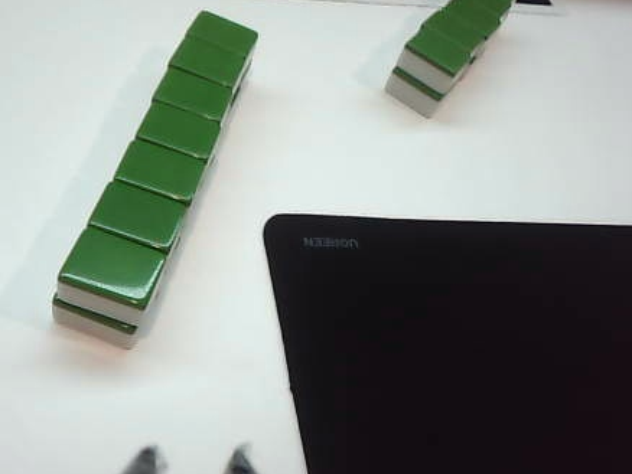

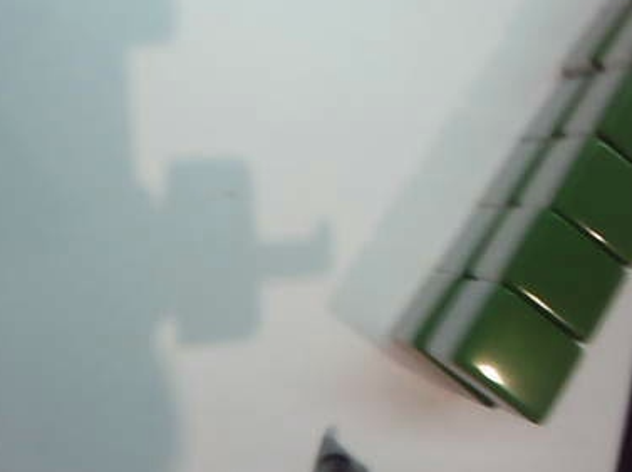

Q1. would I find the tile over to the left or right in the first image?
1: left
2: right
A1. 1

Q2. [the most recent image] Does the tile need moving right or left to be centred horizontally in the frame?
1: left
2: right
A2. 1

